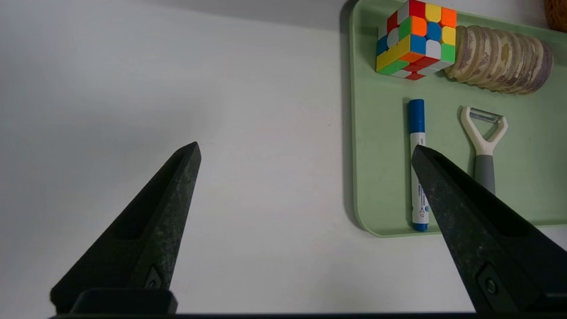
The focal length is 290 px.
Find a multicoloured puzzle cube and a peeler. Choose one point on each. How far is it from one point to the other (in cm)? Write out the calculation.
Multicoloured puzzle cube: at (416, 32), depth: about 27.1 cm
Peeler: at (485, 145), depth: about 33.9 cm
Difference across the image: about 15.5 cm
Depth difference = 33.9 - 27.1 = 6.8 cm
Straight-line distance = sqrt(difference across the image^2 + depth difference^2) = sqrt(15.5^2 + 6.8^2) = 16.9 cm
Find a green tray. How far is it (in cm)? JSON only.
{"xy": [530, 152], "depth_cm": 37.7}
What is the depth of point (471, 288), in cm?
8.4
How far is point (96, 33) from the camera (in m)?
0.249
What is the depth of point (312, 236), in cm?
28.6
